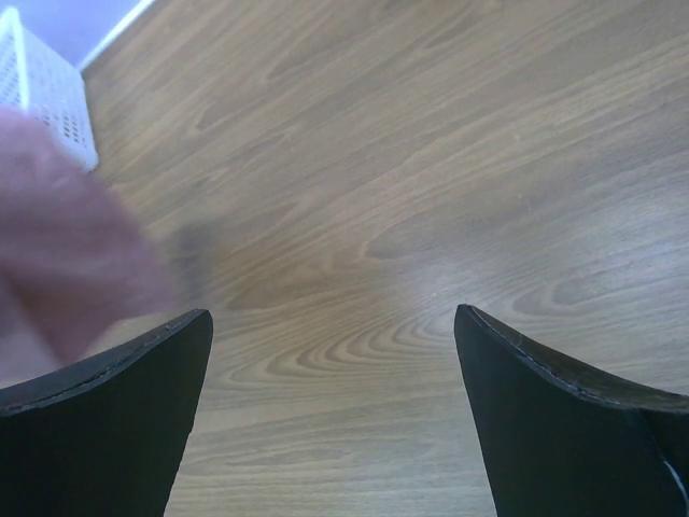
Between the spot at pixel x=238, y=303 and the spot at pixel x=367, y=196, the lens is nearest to the spot at pixel x=367, y=196.
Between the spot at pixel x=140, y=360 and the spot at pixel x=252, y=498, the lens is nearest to the spot at pixel x=140, y=360.
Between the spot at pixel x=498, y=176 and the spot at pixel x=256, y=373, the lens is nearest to the spot at pixel x=498, y=176.
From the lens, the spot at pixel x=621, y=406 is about 0.06 meters away.
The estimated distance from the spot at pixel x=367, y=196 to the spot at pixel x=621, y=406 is 0.28 meters.
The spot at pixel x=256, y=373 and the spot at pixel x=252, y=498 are 0.10 meters apart.
